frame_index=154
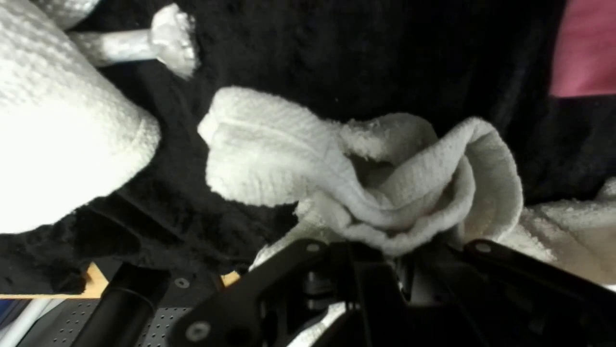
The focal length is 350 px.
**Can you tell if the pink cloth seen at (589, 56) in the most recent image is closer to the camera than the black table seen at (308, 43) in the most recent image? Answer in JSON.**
{"estimate": true}

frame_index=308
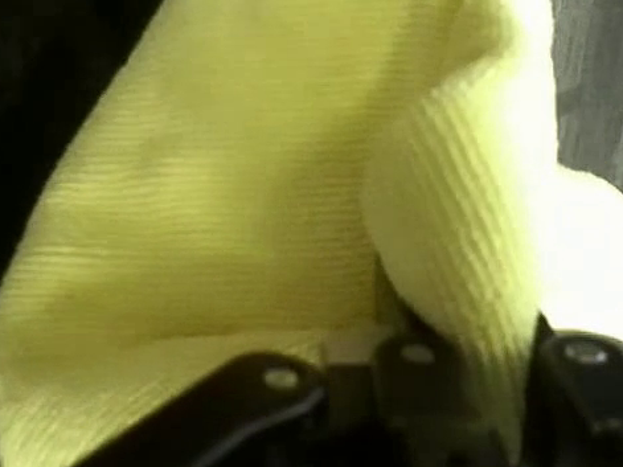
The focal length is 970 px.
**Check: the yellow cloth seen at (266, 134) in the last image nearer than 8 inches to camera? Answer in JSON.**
{"estimate": true}

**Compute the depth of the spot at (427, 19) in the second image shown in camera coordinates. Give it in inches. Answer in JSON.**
{"estimate_in": 6.2}

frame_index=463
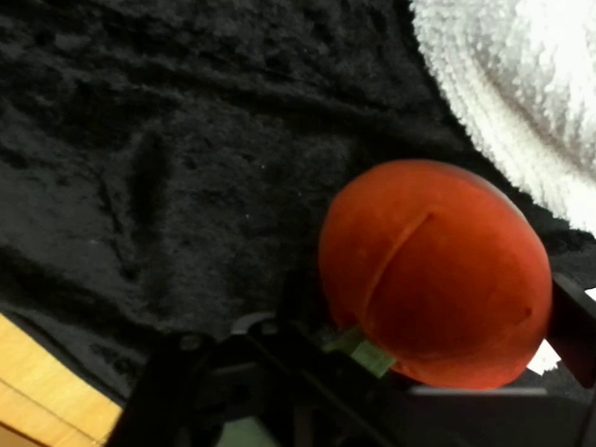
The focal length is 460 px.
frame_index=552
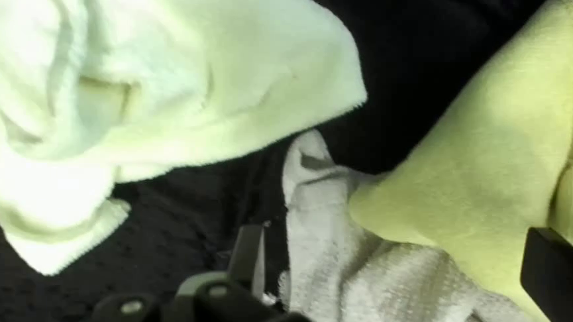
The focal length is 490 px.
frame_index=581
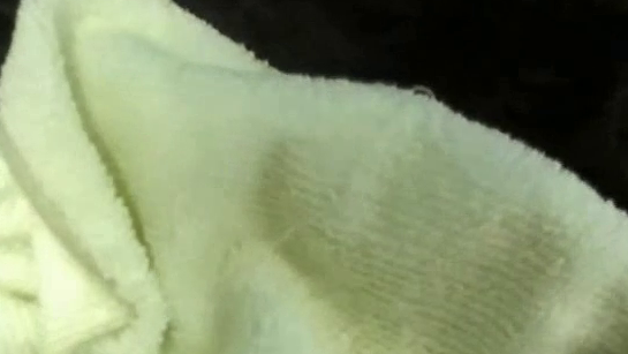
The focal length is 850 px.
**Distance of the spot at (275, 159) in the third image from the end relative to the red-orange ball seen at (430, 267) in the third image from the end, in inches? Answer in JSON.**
{"estimate_in": 3.0}

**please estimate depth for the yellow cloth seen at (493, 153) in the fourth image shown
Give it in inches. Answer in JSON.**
{"estimate_in": 8.2}

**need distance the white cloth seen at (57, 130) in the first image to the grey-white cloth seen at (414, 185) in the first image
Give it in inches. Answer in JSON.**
{"estimate_in": 5.4}

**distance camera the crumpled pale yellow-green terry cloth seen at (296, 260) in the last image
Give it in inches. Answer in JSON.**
{"estimate_in": 6.0}

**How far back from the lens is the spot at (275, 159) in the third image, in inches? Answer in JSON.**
{"estimate_in": 6.8}

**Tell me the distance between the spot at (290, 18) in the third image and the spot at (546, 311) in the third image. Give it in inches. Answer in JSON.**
{"estimate_in": 4.9}

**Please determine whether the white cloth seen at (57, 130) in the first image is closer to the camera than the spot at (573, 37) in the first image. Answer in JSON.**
{"estimate": false}

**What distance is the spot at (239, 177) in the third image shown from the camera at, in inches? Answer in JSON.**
{"estimate_in": 7.0}

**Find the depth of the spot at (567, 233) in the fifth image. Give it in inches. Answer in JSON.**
{"estimate_in": 5.9}

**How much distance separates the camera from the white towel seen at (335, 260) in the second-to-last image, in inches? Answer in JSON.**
{"estimate_in": 10.3}

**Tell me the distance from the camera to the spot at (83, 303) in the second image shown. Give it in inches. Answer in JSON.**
{"estimate_in": 6.2}

